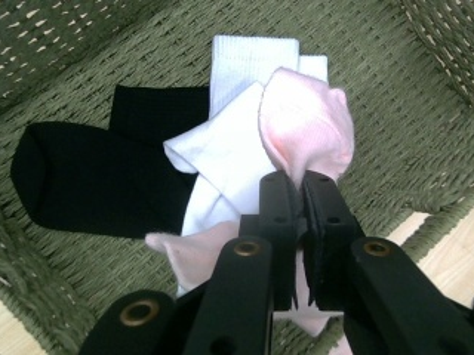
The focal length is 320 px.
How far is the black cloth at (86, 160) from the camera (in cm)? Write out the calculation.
Real size ≈ 10.6 cm
Edges: (14, 160), (169, 162)
Size in pixels = √((169 − 14)² + (162 − 160)²) = 155 px
Depth = focal length × real size / size in pixels = 320 × 10.6 / 155 = 21.9 cm
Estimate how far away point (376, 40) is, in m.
0.30
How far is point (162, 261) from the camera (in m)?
0.26
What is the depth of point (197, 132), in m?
0.24
